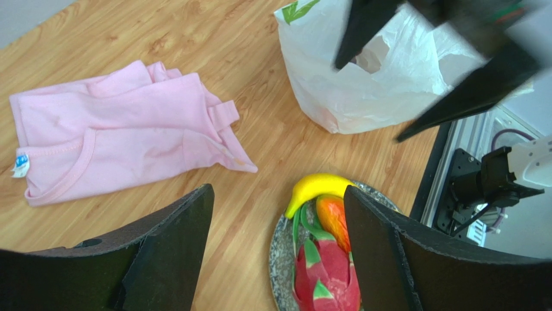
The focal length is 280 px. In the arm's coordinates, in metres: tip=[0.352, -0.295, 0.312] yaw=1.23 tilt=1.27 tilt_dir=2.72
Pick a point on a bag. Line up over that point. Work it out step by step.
Bag: pixel (416, 58)
Going straight down, the gripper lands at: (228, 242)
Offset right in the image ≈ 0.196 m
Offset up in the image ≈ 0.206 m
Image right, in the arm's axes = (cos(yaw), sin(yaw)) = (cos(1.23), sin(1.23)) = (0.334, 0.942)
Image up, in the arm's axes = (-sin(yaw), cos(yaw)) = (-0.942, 0.334)
Move = offset right · image right + offset up · image up = 0.196 · (0.334, 0.942) + 0.206 · (-0.942, 0.334) = (-0.129, 0.253) m
Goal = tip + move = (0.352, -0.295) + (-0.129, 0.253) = (0.223, -0.042) m
Length of the move = √((-0.129)² + 0.253²) = 0.284 m
Lined up already (within 0.02 m)? 0.284 ≥ 0.02, so no
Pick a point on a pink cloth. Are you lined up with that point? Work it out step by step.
Pink cloth: pixel (127, 128)
Going straight down, the gripper lands at: (228, 242)
Offset right in the image ≈ -0.162 m
Offset up in the image ≈ 0.154 m
Image right, in the arm's axes = (cos(yaw), sin(yaw)) = (cos(1.23), sin(1.23)) = (0.334, 0.942)
Image up, in the arm's axes = (-sin(yaw), cos(yaw)) = (-0.942, 0.334)
Move = offset right · image right + offset up · image up = -0.162 · (0.334, 0.942) + 0.154 · (-0.942, 0.334) = (-0.199, -0.101) m
Goal = tip + move = (0.352, -0.295) + (-0.199, -0.101) = (0.153, -0.396) m
Length of the move = √((-0.199)² + (-0.101)²) = 0.223 m
Lined up (within 0.02 m)? 0.223 ≥ 0.02, so no
